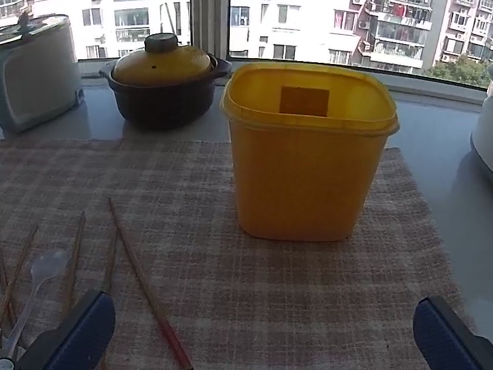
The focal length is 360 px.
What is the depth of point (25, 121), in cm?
47.3
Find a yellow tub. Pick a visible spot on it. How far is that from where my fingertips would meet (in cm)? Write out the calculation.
Where the fingertips would meet: at (264, 288), depth ≈ 12.9 cm
Yellow tub: at (311, 128), depth ≈ 25.2 cm
Ahead = object depth − fingertip depth = 25.2 − 12.9 = 12.3 cm
Right of the fingertips ≈ 3.4 cm
Down from the fingertips ≈ -7.9 cm
Straight-line distance = √(ahead² + right² + down²) = √(12.3² + 3.4² + (-7.9)²) = 15.0 cm
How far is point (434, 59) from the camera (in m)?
0.652
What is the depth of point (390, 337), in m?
0.270
